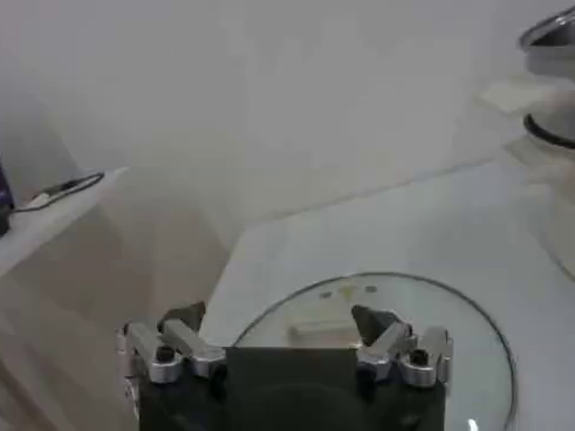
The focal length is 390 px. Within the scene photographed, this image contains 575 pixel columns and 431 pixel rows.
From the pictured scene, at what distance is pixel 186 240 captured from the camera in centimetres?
83.2

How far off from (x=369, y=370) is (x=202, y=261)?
0.760 metres

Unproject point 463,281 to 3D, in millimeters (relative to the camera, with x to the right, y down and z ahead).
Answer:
(192, 73, 436)

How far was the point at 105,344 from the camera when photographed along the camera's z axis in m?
1.025

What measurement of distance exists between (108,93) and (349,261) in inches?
21.09

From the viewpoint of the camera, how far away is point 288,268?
1.937ft

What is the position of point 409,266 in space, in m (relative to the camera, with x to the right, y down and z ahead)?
(0.151, 0.064, 0.493)

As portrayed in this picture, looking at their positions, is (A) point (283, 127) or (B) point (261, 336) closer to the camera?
(B) point (261, 336)

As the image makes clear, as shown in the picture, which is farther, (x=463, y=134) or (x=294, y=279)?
(x=463, y=134)

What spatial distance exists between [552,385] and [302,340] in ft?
0.668

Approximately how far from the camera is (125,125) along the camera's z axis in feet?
2.384

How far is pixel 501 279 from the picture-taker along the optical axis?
41.7 centimetres

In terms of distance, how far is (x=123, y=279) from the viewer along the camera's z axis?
2.981ft

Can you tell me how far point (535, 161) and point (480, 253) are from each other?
6.42 inches

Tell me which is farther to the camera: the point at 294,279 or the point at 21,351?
the point at 21,351

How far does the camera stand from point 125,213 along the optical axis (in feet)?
2.691

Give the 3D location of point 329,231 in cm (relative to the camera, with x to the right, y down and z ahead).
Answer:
(6.9, 2.6, 65.2)

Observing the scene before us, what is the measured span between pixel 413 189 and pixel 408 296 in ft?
0.934

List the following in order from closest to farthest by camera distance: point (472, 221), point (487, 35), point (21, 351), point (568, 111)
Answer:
1. point (568, 111)
2. point (472, 221)
3. point (487, 35)
4. point (21, 351)

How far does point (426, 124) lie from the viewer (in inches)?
25.81

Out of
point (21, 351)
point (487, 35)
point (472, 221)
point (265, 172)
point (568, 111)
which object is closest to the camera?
point (568, 111)

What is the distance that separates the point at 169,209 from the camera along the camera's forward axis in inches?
31.48

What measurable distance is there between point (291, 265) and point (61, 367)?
924mm
